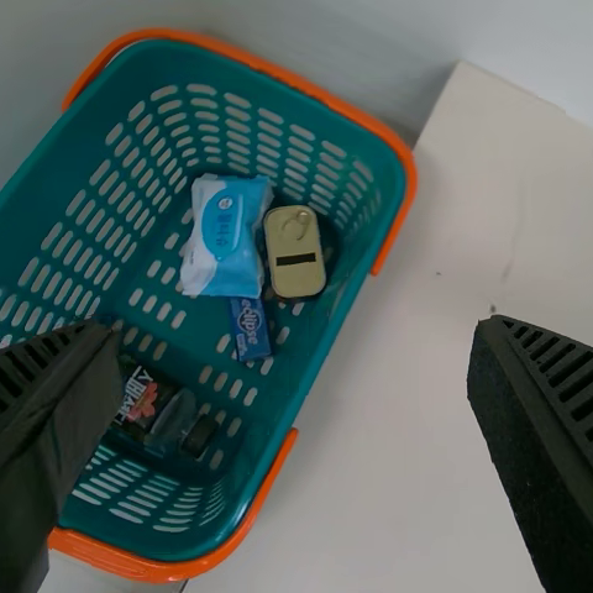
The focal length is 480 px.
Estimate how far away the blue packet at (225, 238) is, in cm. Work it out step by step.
True size ~ 12.8 cm
Endpoints: (219, 295), (232, 177)
Size in pixels = sqrt((232 - 219)**2 + (295 - 177)**2) = 119 px
Distance = focal length * true size / size in pixels = 480 * 12.8 / 119 = 51.6 cm
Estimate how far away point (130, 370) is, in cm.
44.7
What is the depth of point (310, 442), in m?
0.38
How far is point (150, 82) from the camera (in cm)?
41.3
